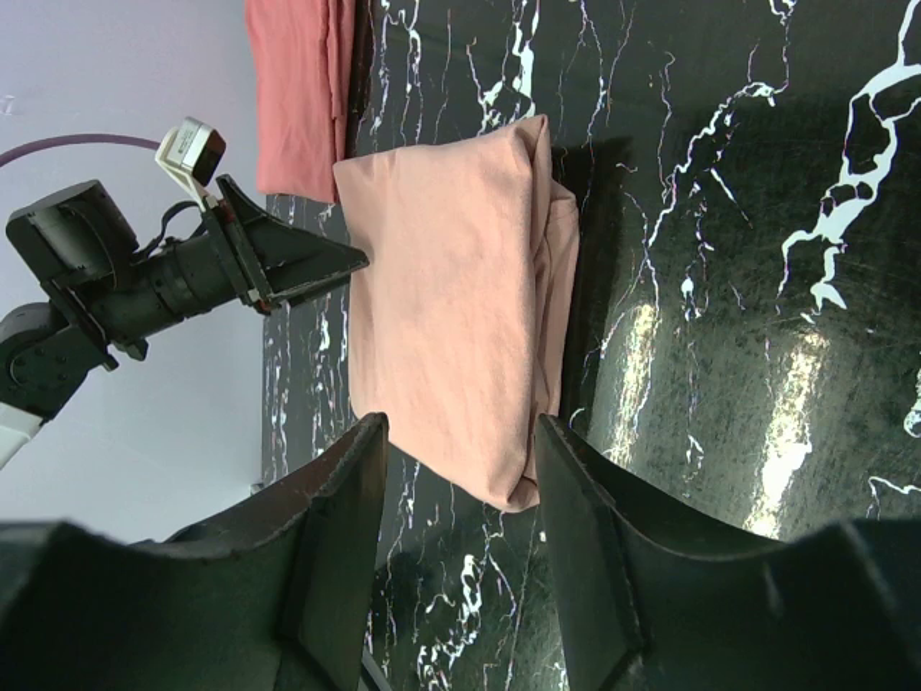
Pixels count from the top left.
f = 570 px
Question: How far left/right must the TCP travel to sit in line with the pink cloth @ (465, 226)? Tell me briefly.
Answer: Looks like 0.2 cm right.

Question: Does the TCP fall short of the pink cloth @ (465, 226) after 10 cm along its heading?
Answer: Yes

